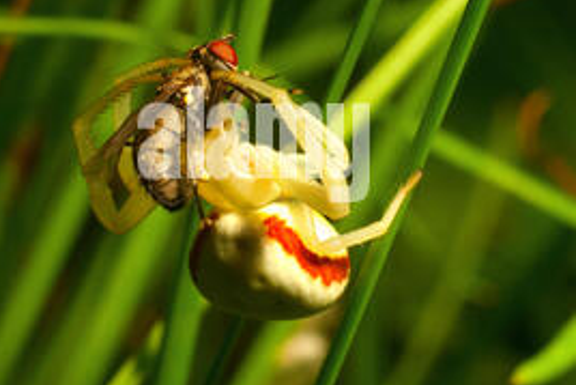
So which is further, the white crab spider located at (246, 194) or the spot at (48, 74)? spot at (48, 74)
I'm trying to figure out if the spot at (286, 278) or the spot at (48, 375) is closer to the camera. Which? spot at (286, 278)
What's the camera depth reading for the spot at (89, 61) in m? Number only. 0.102
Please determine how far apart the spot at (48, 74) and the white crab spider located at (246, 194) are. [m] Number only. 0.027
